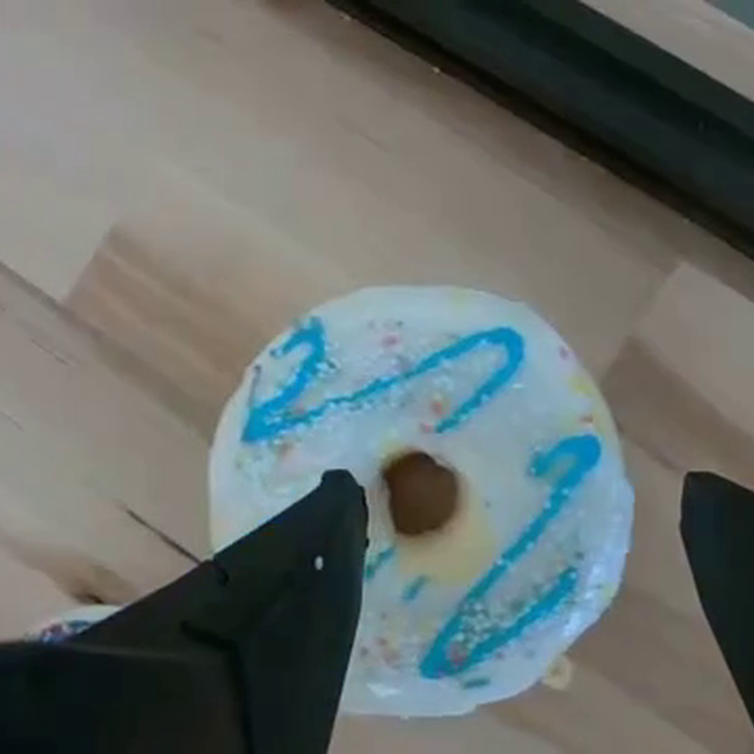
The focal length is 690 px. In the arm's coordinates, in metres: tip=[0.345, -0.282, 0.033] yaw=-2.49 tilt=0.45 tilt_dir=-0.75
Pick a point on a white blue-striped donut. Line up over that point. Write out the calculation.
White blue-striped donut: pixel (422, 497)
Where the gripper would land: (525, 495)
Error right in the picture: about -0.019 m
Error up in the picture: about 0.000 m
Picture right, in the arm's axes = (cos(yaw), sin(yaw)) = (cos(-2.49), sin(-2.49)) = (-0.795, -0.606)
Picture up, in the arm's axes = (-sin(yaw), cos(yaw)) = (0.606, -0.795)
Move = error right * picture right + error up * picture up = -0.019 * (-0.795, -0.606) + 0.000 * (0.606, -0.795) = (0.015, 0.012) m
Target = tip + move = (0.345, -0.282) + (0.015, 0.012) = (0.360, -0.270) m
Length of the move = sqrt(0.015^2 + 0.012^2) = 0.019 m
Lined up to begin with (within 0.02 m)? 0.019 < 0.02, so yes
